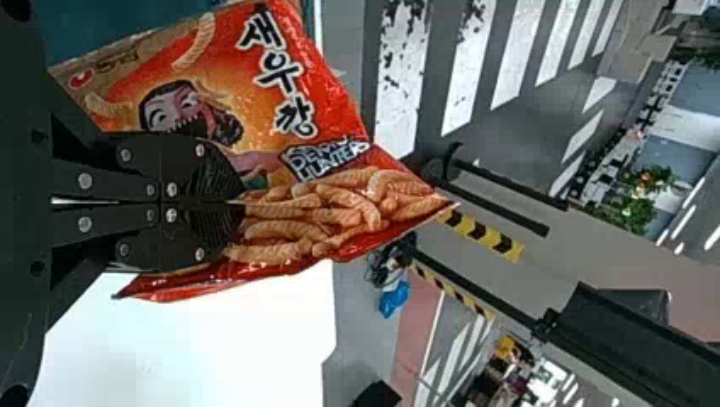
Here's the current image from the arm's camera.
From the viewpoint of this shot, is the surface at [185, 341] under 1 foot away?
A: No B: Yes
A

Depth difference? the surface at [459, 390] vs. the surface at [457, 334].
A: 20.5 feet B: 11.0 feet
B

Distance of the surface at [551, 151] relative to the surface at [663, 272]?
A: 22.7 feet B: 11.4 feet
B

For this image, is the surface at [663, 272] less than 5 feet away from the camera?
A: Yes B: No
B

Is the surface at [654, 367] more in the foreground than the surface at [421, 107]?
A: No B: Yes
B

